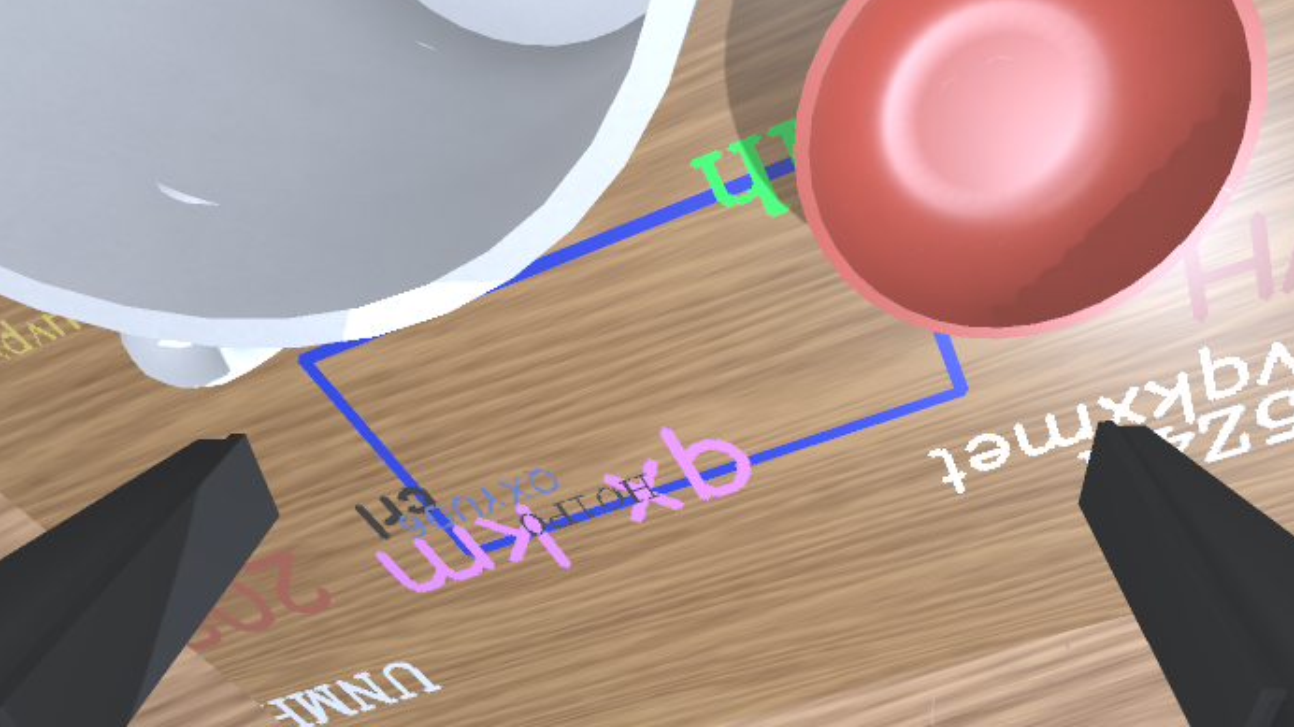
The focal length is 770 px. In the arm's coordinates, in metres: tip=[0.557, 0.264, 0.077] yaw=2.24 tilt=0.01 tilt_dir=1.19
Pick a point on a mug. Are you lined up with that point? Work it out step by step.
Mug: at (311, 66)
Going straight down, the gripper lands at: (714, 151)
Offset right in the image ≈ -0.057 m
Offset up in the image ≈ 0.033 m
Image right, in the arm's axes = (cos(yaw), sin(yaw)) = (cos(2.24), sin(2.24)) = (-0.620, 0.784)
Image up, in the arm's axes = (-sin(yaw), cos(yaw)) = (-0.784, -0.620)
Move = offset right * image right + offset up * image up = -0.057 * (-0.620, 0.784) + 0.033 * (-0.784, -0.620) = (0.009, -0.065) m
Goal = tip + move = (0.557, 0.264) + (0.009, -0.065) = (0.566, 0.199) m
Length of the move = sqrt(0.009^2 + (-0.065)^2) = 0.066 m
Lined up (within 0.02 m)? 0.066 >= 0.02, so no
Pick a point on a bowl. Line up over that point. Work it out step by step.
Bowl: at (1031, 111)
Going straight down, the gripper lands at: (714, 151)
Offset right in the image ≈ 0.069 m
Offset up in the image ≈ 0.009 m
Image right, in the arm's axes = (cos(yaw), sin(yaw)) = (cos(2.24), sin(2.24)) = (-0.620, 0.784)
Image up, in the arm's axes = (-sin(yaw), cos(yaw)) = (-0.784, -0.620)
Move = offset right * image right + offset up * image up = 0.069 * (-0.620, 0.784) + 0.009 * (-0.784, -0.620) = (-0.050, 0.049) m
Goal = tip + move = (0.557, 0.264) + (-0.050, 0.049) = (0.507, 0.313) m
Length of the move = sqrt((-0.050)^2 + 0.049^2) = 0.070 m
Lined up to begin with (within 0.02 m)? 0.070 >= 0.02, so no
